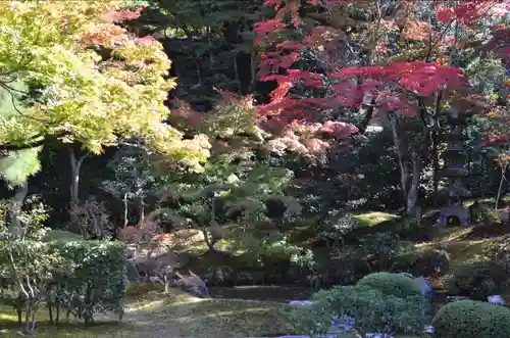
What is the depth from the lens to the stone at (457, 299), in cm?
889.8
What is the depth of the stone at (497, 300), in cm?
812.5
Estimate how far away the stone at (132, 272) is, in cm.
923.4
